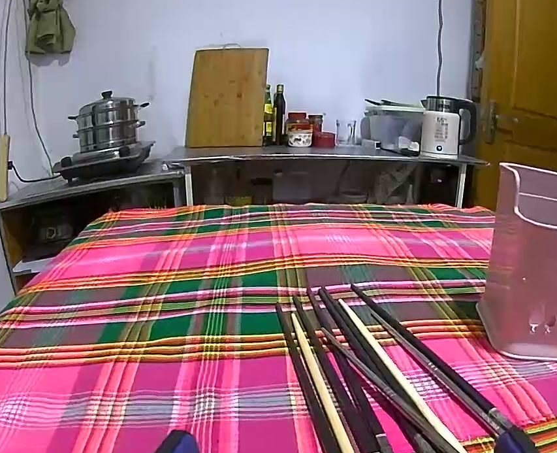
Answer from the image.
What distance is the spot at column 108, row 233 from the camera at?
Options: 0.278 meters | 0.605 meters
0.605 meters
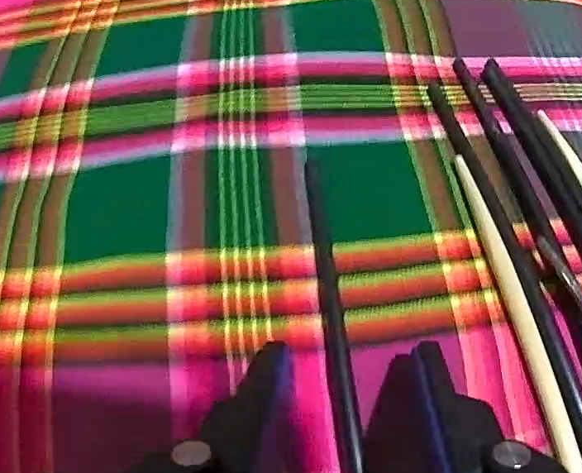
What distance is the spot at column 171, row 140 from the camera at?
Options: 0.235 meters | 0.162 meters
0.162 meters
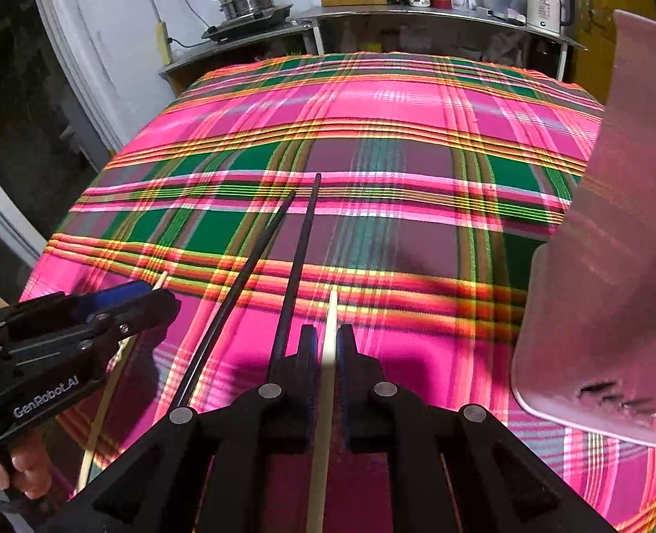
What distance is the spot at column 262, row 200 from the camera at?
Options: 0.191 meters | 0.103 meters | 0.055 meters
0.191 meters
